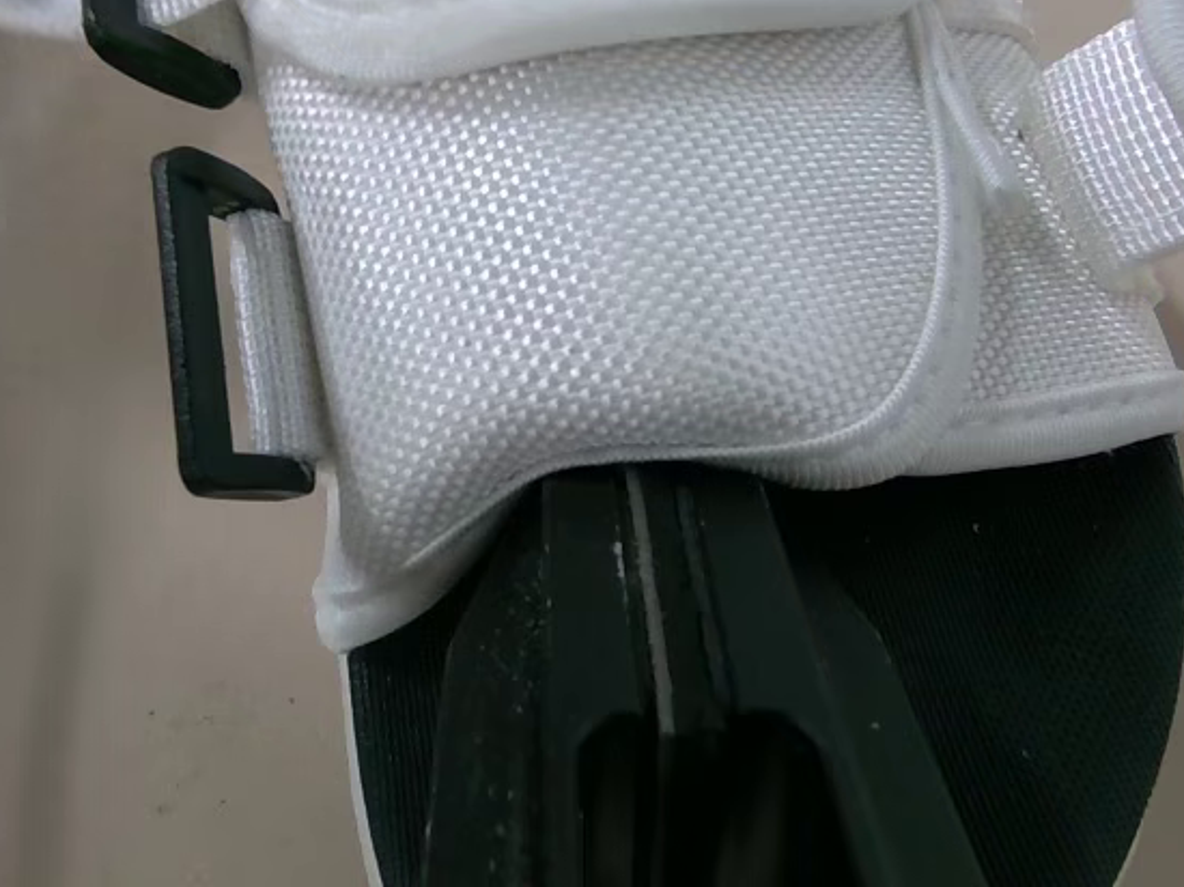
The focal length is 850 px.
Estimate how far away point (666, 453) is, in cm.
6.7
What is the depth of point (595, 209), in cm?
7.2
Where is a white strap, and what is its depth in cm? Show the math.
Location: (283, 379)
Opposite edges: (259, 212), (292, 455)
Apparent span = sqrt((292 - 259)^2 + (455 - 212)^2) = 245 px
Actual span: about 2.3 cm
Distance from the camera = focal length * actual span / apparent span = 850 * 2.3 / 245 = 8.0 cm
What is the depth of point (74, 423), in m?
0.112
